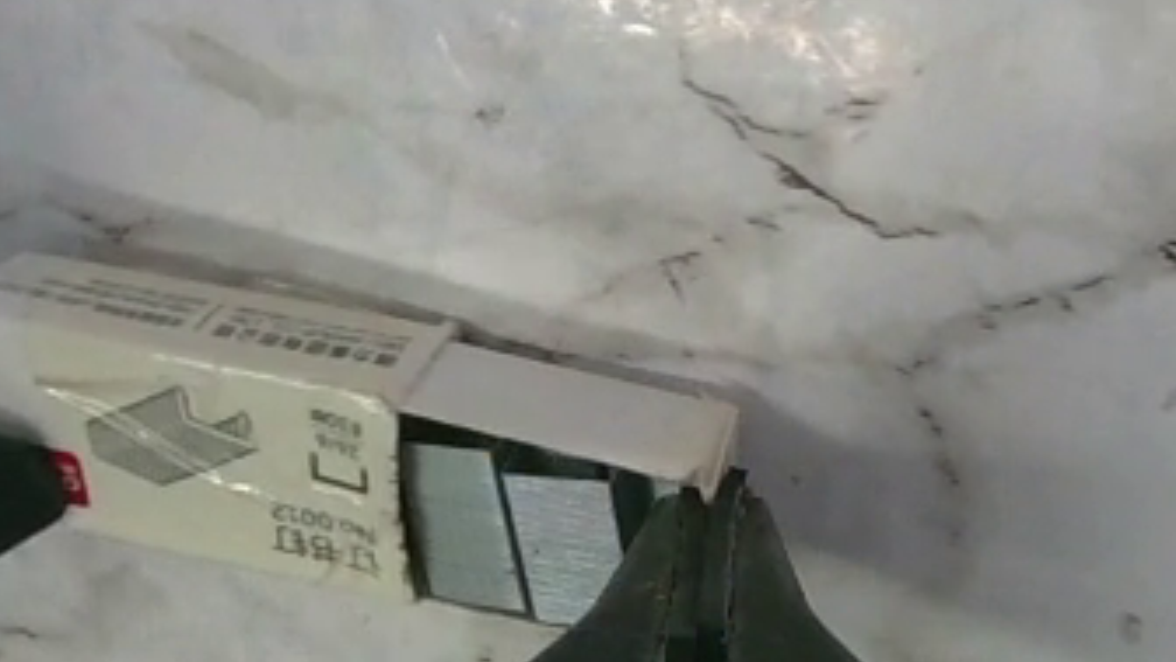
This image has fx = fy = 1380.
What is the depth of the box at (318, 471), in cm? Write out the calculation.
Real span ≈ 3.2 cm
Edges: (299, 577), (349, 308)
Apparent span = sqrt((349 - 299)^2 + (577 - 308)^2) = 274 px
Distance = focal length * real span / apparent span = 1380 * 3.2 / 274 = 16.1 cm
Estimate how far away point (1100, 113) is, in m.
0.126
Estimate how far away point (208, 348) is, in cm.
14.8
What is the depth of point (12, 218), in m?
0.171
